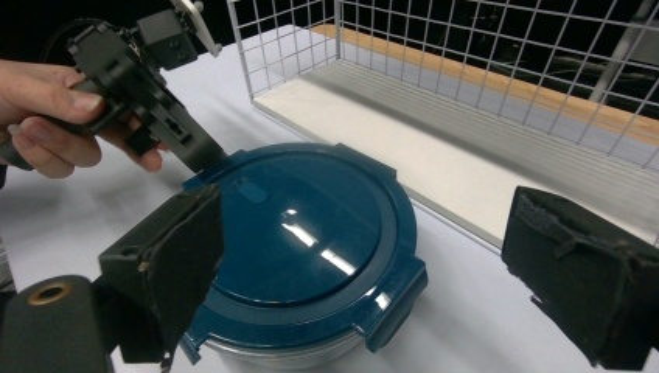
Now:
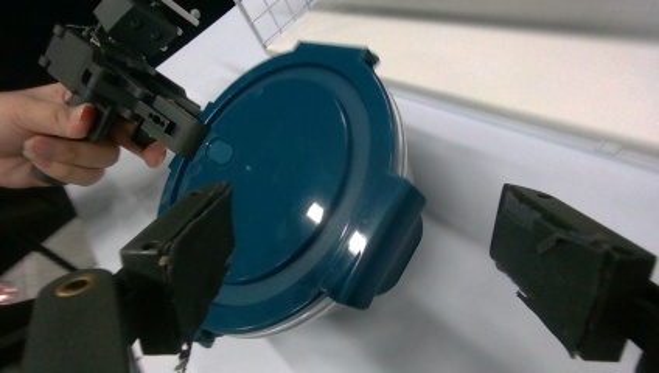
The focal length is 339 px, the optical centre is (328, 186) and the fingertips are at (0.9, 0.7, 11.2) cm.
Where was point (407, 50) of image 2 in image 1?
[381, 141]
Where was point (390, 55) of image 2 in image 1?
[367, 141]
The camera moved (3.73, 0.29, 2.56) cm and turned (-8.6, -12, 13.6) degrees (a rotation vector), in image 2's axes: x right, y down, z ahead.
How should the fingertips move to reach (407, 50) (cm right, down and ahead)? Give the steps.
Match in image 1: (381, 141)
Lens distortion: small
With the camera's turn undone = (381, 141) rotated by (8.6, 12, -13.6) degrees = (440, 63)
Disparity in x = 440 − 407 = 33 px
Pixels from centre = 440 − 328 = 112 px
Depth = (focal length × move right − pixels from centre × move ahead) / disparity = (339 × 3.73 − 112 × 2.56) / 33 = (1264.47 − 286.72) / 33 = 977.75 / 33 = 29.6 cm
Right of the camera = (x − centre x) × depth / focal length = (407 − 328) × 29.6 / 339 = 6.9 cm
Down from the camera = (y − centre y) × depth / focal length = (50 − 186) × 29.6 / 339 = -11.9 cm
Offset = (right, down, depth) − fingertips = (6.9, -11.9, 29.6) − (0.9, 0.7, 11.2) = (6.0, -12.6, 18.4) cm
Between the fingers? no
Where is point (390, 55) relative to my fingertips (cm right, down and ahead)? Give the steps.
Match in image 1: (367, 141)
Lens distortion: small
With the camera's turn undone = (367, 141) rotated by (8.6, 12, -13.6) degrees = (425, 67)
Disparity in x = 425 − 390 = 35 px
Pixels from centre = 425 − 328 = 97 px
Depth = (focal length × move right − pixels from centre × move ahead) / disparity = (339 × 3.73 − 97 × 2.56) / 35 = (1264.47 − 248.32) / 35 = 1016.15 / 35 = 29.0 cm
Right of the camera = (x − centre x) × depth / focal length = (390 − 328) × 29.0 / 339 = 5.3 cm
Down from the camera = (y − centre y) × depth / focal length = (55 − 186) × 29.0 / 339 = -11.2 cm
Offset = (right, down, depth) − fingertips = (5.3, -11.2, 29.0) − (0.9, 0.7, 11.2) = (4.4, -11.9, 17.8) cm
Between the fingers? no
